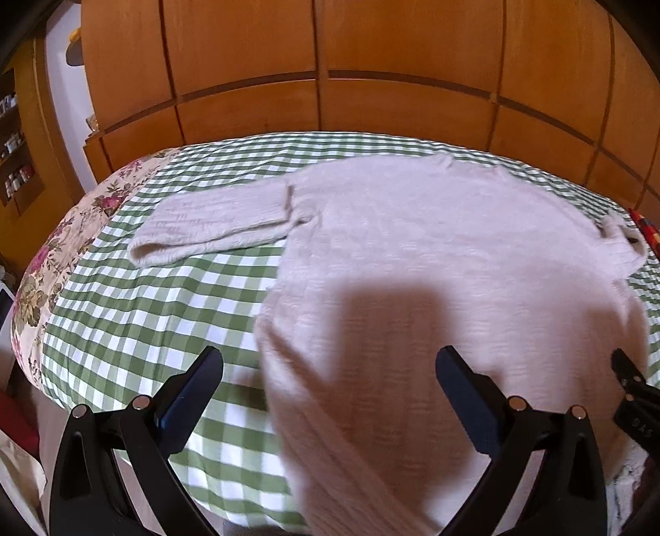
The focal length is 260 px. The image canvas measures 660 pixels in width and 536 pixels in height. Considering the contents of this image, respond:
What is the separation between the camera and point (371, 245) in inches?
9.25

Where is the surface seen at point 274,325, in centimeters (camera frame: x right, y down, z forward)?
(-3.9, 4.0, 17.3)

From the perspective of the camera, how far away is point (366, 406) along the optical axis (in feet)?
0.438

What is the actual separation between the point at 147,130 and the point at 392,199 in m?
0.716

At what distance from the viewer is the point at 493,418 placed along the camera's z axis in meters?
0.057

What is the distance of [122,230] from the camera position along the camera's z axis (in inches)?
11.80

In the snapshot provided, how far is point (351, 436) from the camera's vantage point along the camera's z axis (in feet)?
0.399

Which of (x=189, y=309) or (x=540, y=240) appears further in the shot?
(x=540, y=240)

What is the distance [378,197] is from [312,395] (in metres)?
0.232

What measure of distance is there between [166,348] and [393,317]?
0.177m

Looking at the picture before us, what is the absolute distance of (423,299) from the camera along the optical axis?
0.186 m

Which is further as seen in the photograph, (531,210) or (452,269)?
(531,210)

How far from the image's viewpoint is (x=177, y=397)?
2.59 inches

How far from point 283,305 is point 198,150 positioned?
1.550 ft

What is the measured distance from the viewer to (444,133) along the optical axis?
1.597 feet

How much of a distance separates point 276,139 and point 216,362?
464 mm

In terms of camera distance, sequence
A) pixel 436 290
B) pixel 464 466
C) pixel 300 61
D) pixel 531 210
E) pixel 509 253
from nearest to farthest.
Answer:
pixel 464 466, pixel 436 290, pixel 509 253, pixel 531 210, pixel 300 61

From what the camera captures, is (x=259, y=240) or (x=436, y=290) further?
(x=259, y=240)

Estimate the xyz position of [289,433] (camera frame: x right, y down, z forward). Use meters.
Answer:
(-0.023, 0.094, 0.123)

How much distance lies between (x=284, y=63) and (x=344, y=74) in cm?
13.1

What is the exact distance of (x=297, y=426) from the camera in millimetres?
125

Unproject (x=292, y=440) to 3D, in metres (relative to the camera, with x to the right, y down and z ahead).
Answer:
(-0.021, 0.097, 0.120)

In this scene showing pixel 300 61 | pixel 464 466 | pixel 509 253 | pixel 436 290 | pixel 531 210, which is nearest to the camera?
pixel 464 466
